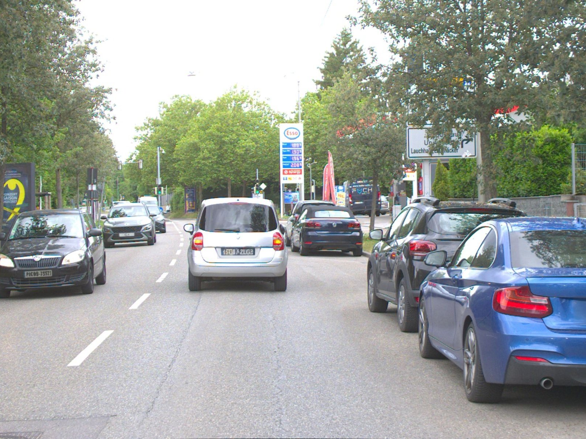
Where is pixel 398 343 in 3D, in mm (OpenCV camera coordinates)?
(1130, 1329, 13514)

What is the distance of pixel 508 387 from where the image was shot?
890cm

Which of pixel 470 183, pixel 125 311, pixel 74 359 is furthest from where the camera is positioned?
pixel 470 183

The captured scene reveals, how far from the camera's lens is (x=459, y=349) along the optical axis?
10.7 m

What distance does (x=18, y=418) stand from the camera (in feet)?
29.6

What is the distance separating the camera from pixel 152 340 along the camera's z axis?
13.6 meters

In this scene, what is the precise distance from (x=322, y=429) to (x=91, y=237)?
14.2 meters

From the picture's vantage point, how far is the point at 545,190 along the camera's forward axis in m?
34.3

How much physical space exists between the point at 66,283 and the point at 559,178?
17.3 meters

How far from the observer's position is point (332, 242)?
114 ft

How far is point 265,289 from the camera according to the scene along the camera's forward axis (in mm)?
21173

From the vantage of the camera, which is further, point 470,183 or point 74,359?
point 470,183

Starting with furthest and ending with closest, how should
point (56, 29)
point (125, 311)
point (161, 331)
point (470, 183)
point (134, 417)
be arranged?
point (470, 183)
point (56, 29)
point (125, 311)
point (161, 331)
point (134, 417)

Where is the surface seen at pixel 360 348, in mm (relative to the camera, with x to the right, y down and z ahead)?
(705, 1333, 13064)

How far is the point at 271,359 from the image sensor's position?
1193 centimetres

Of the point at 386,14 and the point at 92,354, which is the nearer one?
the point at 92,354

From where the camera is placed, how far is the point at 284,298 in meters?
19.5

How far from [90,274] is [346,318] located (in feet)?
21.8

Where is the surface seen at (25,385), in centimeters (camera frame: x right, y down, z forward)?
(-229, 141, 1070)

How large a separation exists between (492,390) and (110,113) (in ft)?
125

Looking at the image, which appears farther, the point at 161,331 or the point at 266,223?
the point at 266,223

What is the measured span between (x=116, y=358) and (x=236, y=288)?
31.4 ft

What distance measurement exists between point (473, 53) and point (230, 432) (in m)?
14.4
